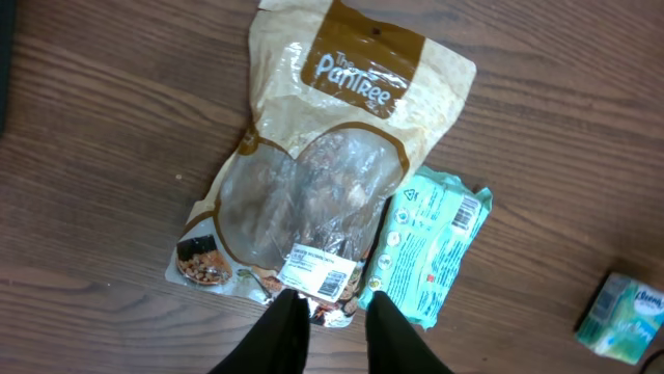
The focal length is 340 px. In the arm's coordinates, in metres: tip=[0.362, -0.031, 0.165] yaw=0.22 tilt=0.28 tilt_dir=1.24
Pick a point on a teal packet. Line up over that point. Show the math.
Teal packet: at (618, 327)
Going straight down, the gripper lands at: (302, 194)
Gap right in the picture ≈ 0.289 m
Gap up in the picture ≈ -0.135 m
Picture right, in the arm's axes = (cos(yaw), sin(yaw)) = (cos(0.22), sin(0.22)) = (0.976, 0.218)
Picture up, in the arm's axes = (-sin(yaw), cos(yaw)) = (-0.218, 0.976)
Move = gap right × picture right + gap up × picture up = 0.289 × (0.976, 0.218) + (-0.135) × (-0.218, 0.976) = (0.311, -0.069) m
New position = tip + move = (0.362, -0.031) + (0.311, -0.069) = (0.673, -0.100) m
Length of the move = √(0.311² + (-0.069)²) = 0.319 m
Lined up already (within 0.02 m)? 0.319 ≥ 0.02, so no
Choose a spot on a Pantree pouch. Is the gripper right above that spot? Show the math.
Pantree pouch: at (360, 86)
Going straight down, the gripper lands at: (302, 194)
Gap right in the picture ≈ 0.040 m
Gap up in the picture ≈ 0.070 m
Picture right, in the arm's axes = (cos(yaw), sin(yaw)) = (cos(0.22), sin(0.22)) = (0.976, 0.218)
Picture up, in the arm's axes = (-sin(yaw), cos(yaw)) = (-0.218, 0.976)
Move = gap right × picture right + gap up × picture up = 0.040 × (0.976, 0.218) + 0.070 × (-0.218, 0.976) = (0.024, 0.077) m
New position = tip + move = (0.362, -0.031) + (0.024, 0.077) = (0.386, 0.046) m
Length of the move = √(0.024² + 0.077²) = 0.081 m
Lined up (within 0.02 m)? 0.081 ≥ 0.02, so no
